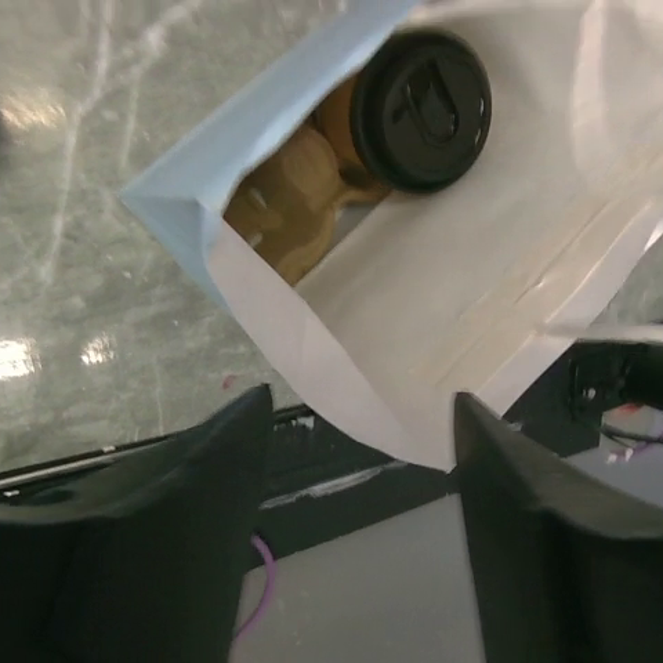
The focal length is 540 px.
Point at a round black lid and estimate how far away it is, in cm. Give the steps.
Location: (420, 100)
Opposite edges: (421, 31), (421, 192)
Apparent size = 192 − 31 = 161 px
Real size ≈ 8.4 cm
Distance = focal length × real size ÷ apparent size = 540 × 8.4 ÷ 161 = 28.2 cm
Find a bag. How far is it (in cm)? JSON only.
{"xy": [629, 102], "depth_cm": 25.6}
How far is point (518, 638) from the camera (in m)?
0.084
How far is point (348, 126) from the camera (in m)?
0.299
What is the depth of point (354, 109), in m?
0.290
